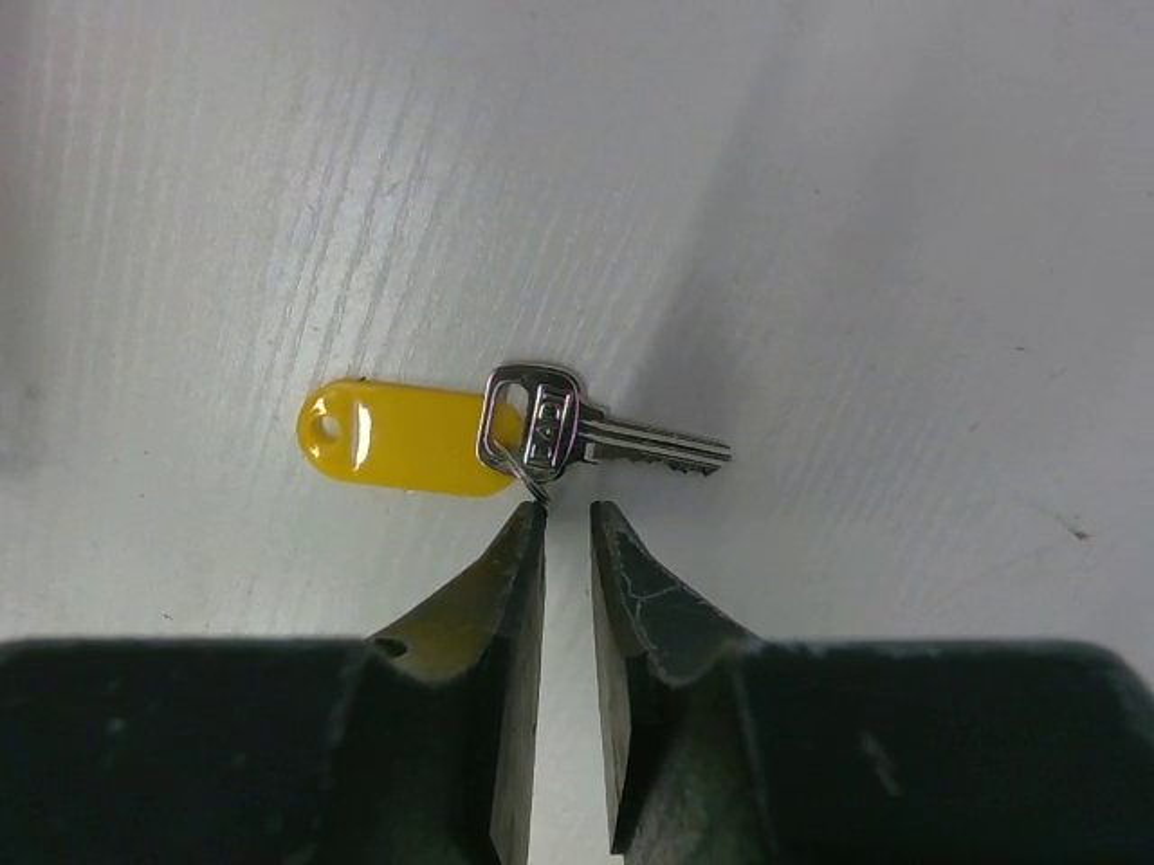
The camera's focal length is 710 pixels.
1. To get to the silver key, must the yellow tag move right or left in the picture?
right
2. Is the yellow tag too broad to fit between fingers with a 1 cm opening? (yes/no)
yes
